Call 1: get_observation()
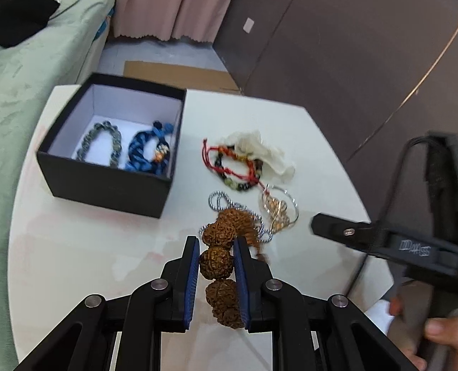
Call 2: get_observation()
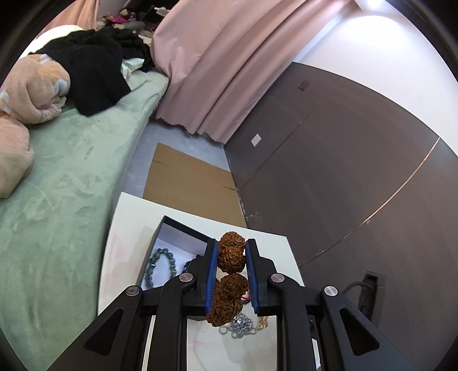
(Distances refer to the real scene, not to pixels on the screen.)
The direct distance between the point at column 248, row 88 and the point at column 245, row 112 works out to 25.6 cm.
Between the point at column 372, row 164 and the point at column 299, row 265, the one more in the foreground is the point at column 372, row 164.
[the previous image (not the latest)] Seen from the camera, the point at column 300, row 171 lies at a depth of 29.0 cm.
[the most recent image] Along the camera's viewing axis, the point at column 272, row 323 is 26.9 cm out.
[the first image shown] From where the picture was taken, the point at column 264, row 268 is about 9.0 cm away.
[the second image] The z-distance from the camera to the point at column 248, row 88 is 131.5 cm.
